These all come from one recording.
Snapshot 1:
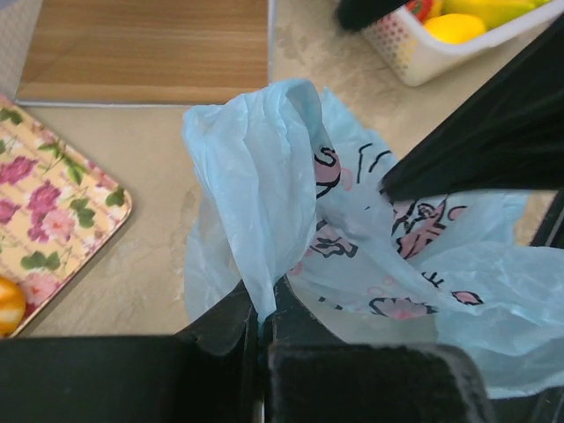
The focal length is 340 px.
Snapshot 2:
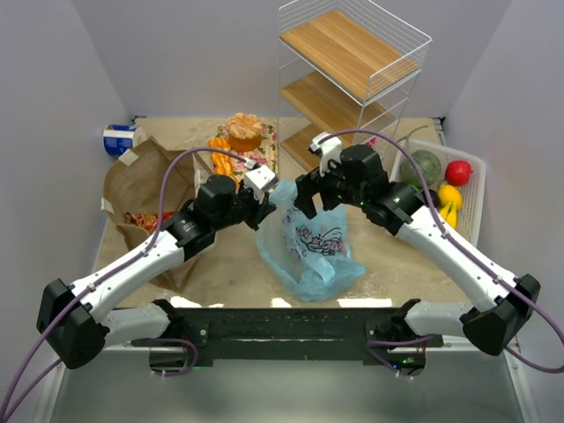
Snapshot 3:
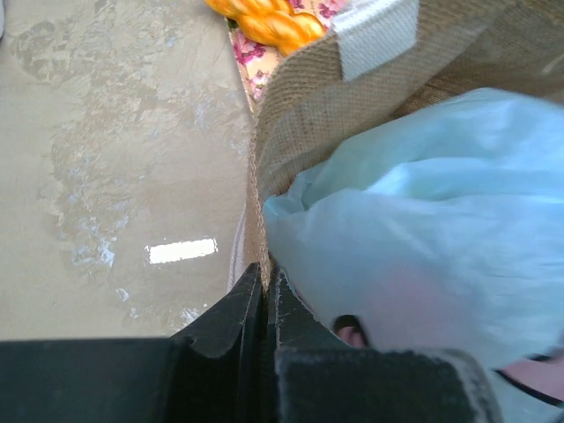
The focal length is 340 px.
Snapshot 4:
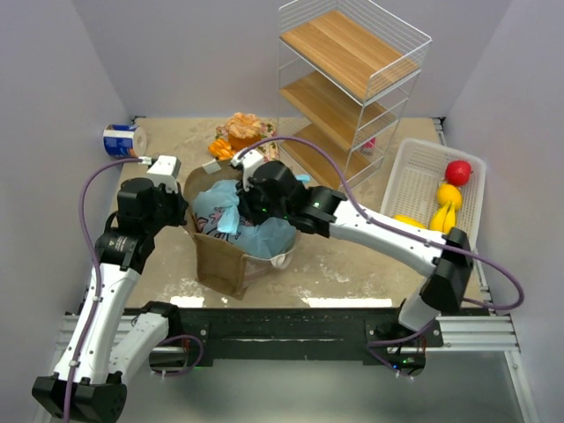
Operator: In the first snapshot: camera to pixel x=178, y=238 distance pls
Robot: approximately 36.0 cm
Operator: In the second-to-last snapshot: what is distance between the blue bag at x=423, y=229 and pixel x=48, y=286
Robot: approximately 36.6 cm
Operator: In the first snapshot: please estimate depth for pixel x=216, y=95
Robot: approximately 40.8 cm
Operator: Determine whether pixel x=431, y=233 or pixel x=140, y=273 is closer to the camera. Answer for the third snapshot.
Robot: pixel x=431, y=233
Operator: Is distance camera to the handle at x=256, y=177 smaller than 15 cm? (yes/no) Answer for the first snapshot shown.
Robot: yes
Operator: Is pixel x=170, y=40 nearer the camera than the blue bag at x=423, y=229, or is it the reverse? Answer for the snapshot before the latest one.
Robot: the blue bag at x=423, y=229
